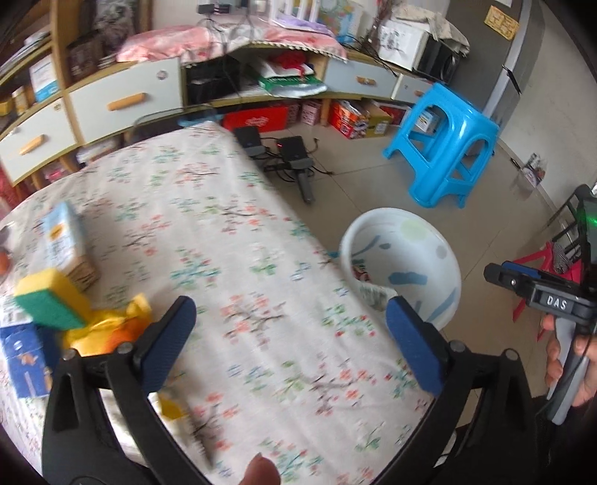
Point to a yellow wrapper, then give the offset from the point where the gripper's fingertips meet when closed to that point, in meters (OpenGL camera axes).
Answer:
(108, 328), offset (-0.160, -0.048, -0.012)

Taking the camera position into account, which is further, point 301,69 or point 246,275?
point 301,69

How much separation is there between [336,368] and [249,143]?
676 millimetres

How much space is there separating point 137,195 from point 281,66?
0.811m

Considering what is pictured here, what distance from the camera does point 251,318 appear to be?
191 mm

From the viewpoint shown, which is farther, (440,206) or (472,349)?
(440,206)

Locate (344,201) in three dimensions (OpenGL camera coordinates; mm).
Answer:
(186, 114, -761)

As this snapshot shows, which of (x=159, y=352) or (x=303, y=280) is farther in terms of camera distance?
(x=303, y=280)

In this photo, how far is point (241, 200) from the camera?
0.267 m

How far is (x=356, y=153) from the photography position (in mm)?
950

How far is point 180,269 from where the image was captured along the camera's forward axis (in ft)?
0.677

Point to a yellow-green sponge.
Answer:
(50, 299)

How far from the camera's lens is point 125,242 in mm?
210

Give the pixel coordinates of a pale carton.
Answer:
[65, 239]

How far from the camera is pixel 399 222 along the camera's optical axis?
328 mm

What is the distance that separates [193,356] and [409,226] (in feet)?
1.099

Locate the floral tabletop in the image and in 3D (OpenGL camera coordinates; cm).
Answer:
(239, 243), at (-5.2, -0.8, -23.3)

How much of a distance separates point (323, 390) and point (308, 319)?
67 millimetres

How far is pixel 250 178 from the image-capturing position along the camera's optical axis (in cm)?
29.1

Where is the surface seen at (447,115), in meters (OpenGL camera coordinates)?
(0.588, 0.446, -0.620)

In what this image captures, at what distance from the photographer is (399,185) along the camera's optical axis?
2.874 feet
